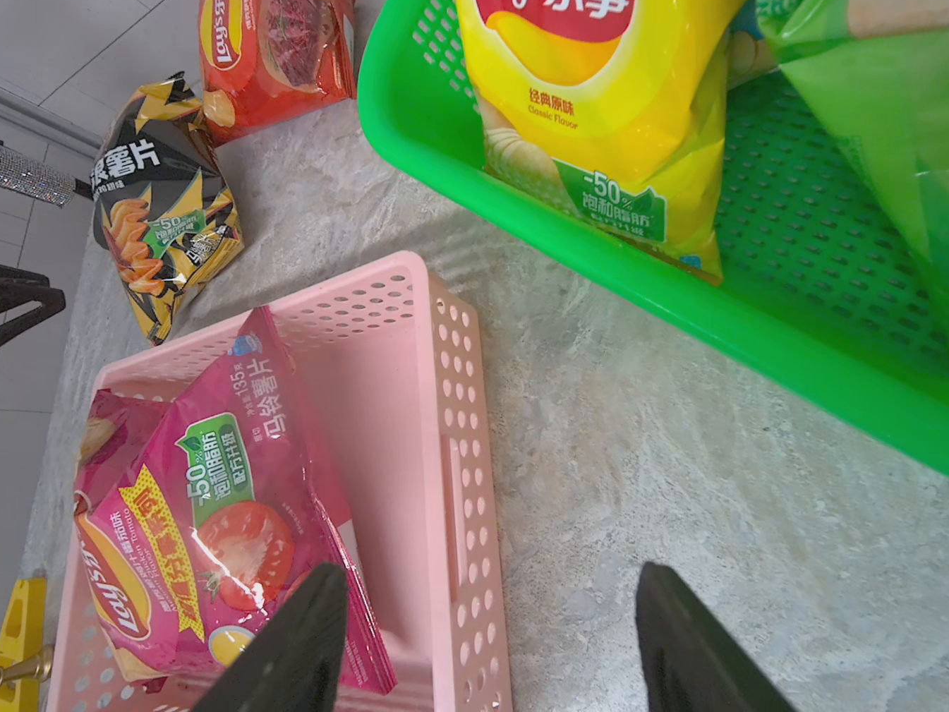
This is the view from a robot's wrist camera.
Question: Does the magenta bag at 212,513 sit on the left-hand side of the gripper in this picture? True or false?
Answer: True

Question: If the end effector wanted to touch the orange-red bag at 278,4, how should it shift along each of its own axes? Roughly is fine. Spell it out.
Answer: Left by eighteen centimetres / up by twelve centimetres / forward by thirty-nine centimetres

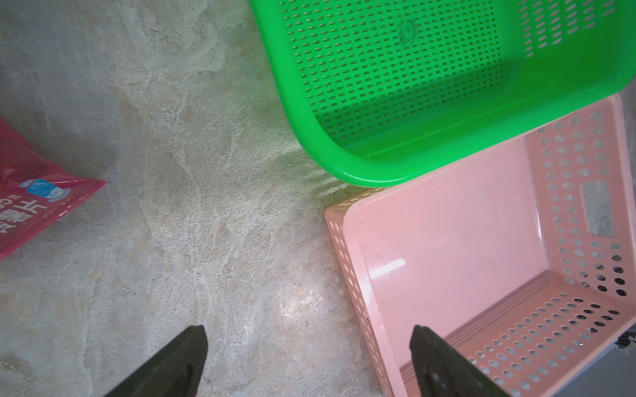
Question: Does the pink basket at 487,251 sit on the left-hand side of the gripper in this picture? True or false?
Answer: False

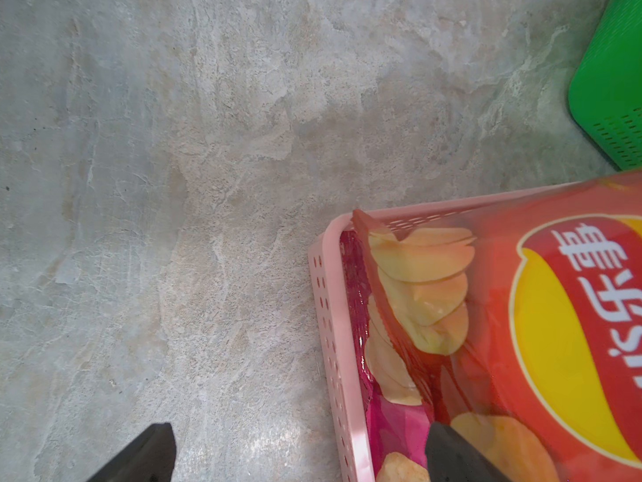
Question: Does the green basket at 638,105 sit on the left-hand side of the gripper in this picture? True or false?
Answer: False

